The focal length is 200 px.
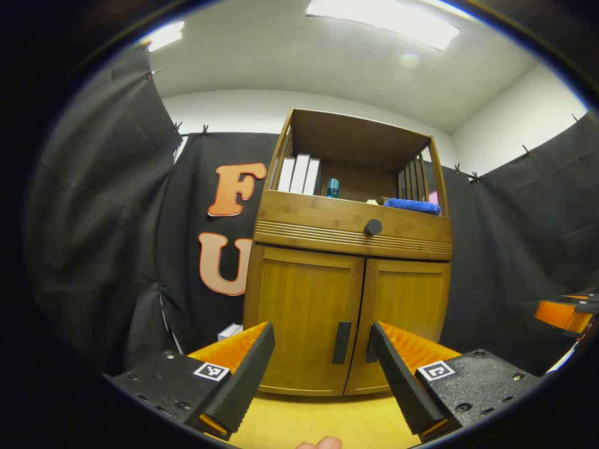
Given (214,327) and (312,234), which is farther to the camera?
(214,327)

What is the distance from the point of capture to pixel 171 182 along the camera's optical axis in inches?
35.00

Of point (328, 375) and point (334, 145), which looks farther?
point (334, 145)

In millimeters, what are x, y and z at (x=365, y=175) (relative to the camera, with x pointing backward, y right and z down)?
(-930, 326, -281)

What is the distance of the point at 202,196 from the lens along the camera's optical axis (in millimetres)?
913

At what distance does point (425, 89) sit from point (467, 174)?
1420mm

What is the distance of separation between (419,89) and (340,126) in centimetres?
185.6

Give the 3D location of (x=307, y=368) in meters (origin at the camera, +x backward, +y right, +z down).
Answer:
(-0.396, 0.004, 0.429)

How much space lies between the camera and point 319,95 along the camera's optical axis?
6.357 feet

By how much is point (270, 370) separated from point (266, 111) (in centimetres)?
231.6

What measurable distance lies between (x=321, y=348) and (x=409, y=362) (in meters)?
0.429

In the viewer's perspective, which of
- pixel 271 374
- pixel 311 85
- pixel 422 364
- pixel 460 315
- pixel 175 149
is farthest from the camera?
pixel 311 85

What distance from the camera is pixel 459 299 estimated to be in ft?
2.507

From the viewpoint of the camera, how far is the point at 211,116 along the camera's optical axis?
175.3 centimetres

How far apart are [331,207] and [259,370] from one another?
1.445ft

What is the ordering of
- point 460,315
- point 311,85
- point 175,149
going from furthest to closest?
point 311,85, point 175,149, point 460,315

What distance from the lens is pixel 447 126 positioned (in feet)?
5.821

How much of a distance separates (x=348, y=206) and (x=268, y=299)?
325 mm

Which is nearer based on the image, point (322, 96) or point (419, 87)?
point (419, 87)

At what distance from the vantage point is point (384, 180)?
0.926 m

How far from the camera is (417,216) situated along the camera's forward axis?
48.3 cm

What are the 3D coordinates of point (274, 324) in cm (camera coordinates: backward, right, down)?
(-42.3, -6.8, 27.1)

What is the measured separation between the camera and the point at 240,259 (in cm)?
83.5
